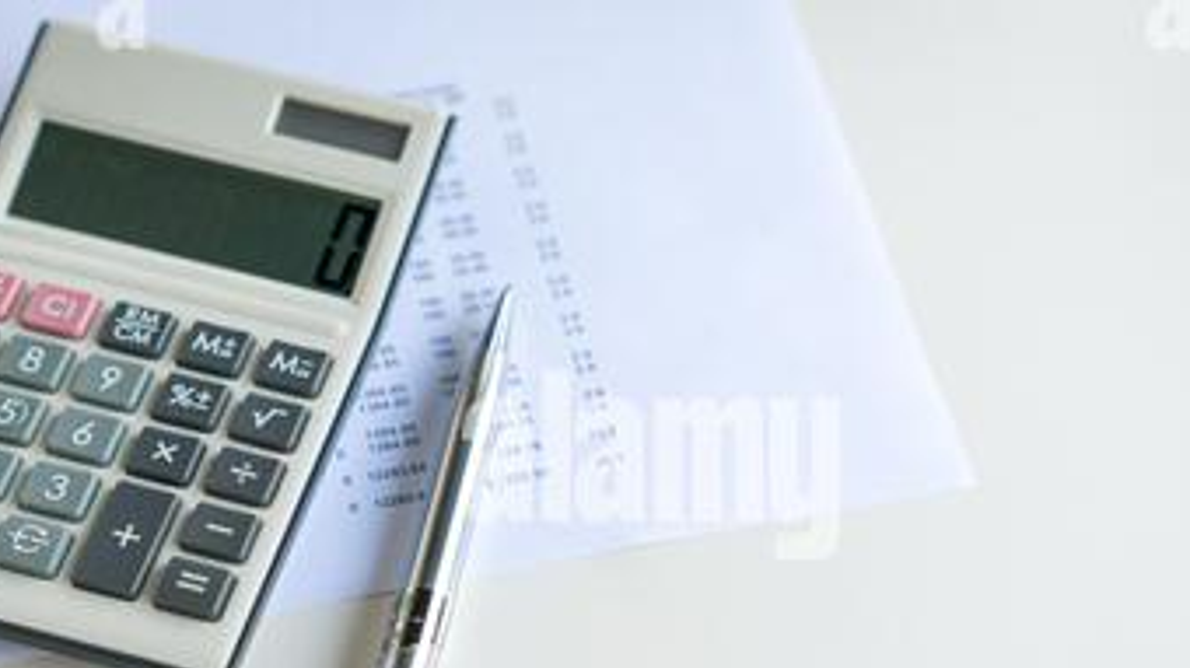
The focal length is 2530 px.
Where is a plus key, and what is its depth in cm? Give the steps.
Location: (124, 543)
Edges: (96, 592), (155, 491)
Apparent size = √((155 - 96)² + (592 - 491)²) = 117 px
Physical size ≈ 2.2 cm
Depth = focal length × physical size / apparent size = 2530 × 2.2 / 117 = 47.6 cm
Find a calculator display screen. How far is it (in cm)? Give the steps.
Location: (197, 208)
Edges: (26, 169), (365, 250)
Apparent size = √((365 - 26)² + (250 - 169)²) = 349 px
Physical size ≈ 7.1 cm
Depth = focal length × physical size / apparent size = 2530 × 7.1 / 349 = 51.5 cm
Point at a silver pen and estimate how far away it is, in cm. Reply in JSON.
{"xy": [421, 634], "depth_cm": 47.7}
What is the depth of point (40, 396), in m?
0.496
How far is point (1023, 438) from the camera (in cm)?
52.8
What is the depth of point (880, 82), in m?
0.570
